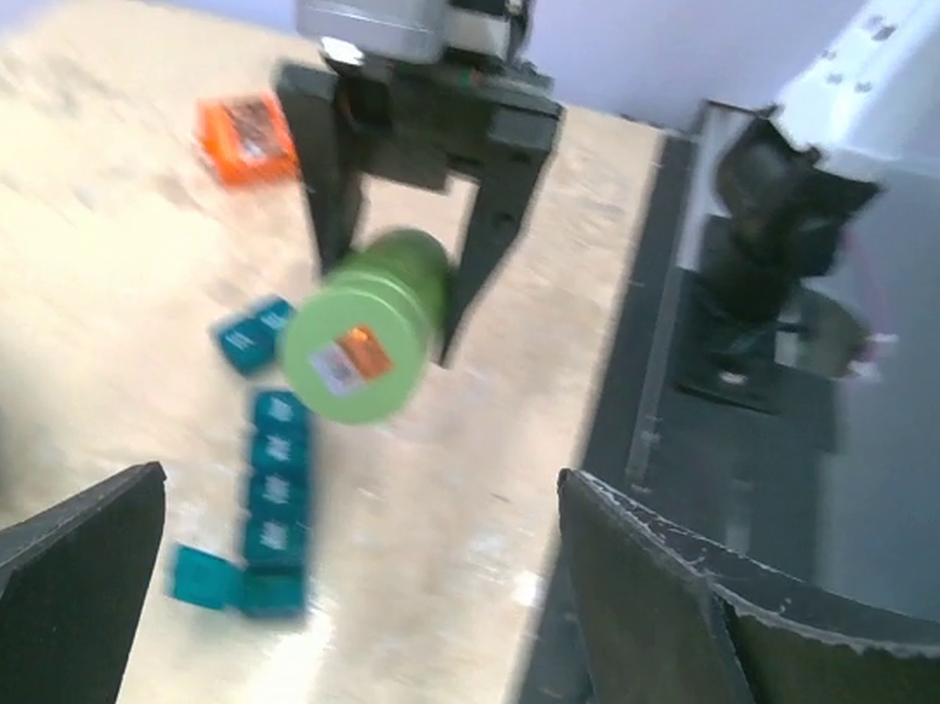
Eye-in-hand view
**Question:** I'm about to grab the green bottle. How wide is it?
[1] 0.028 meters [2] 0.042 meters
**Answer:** 2

